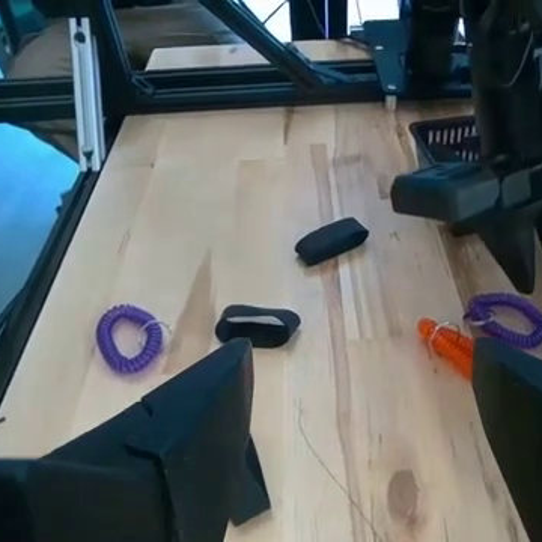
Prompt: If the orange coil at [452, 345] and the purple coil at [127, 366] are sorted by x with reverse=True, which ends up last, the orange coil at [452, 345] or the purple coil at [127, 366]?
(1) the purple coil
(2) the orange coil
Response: (1)

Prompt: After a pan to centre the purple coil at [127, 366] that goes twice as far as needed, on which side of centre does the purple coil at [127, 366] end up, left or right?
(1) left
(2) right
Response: (2)

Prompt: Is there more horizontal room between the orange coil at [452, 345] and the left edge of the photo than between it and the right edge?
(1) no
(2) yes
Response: (2)

